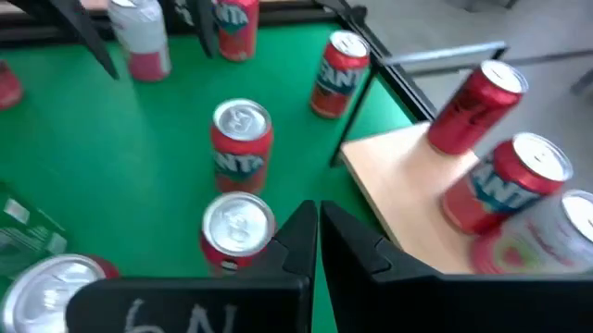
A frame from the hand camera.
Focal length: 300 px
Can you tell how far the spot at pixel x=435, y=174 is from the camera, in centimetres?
approximately 40.6 centimetres
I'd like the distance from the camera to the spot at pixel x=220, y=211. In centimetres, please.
approximately 24.2 centimetres
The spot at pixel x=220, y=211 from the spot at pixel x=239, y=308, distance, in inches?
approximately 8.4 inches
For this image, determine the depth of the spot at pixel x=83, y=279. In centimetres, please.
approximately 19.8 centimetres
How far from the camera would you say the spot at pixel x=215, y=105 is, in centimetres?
approximately 46.5 centimetres
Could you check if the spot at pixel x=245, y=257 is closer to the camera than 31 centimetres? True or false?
true
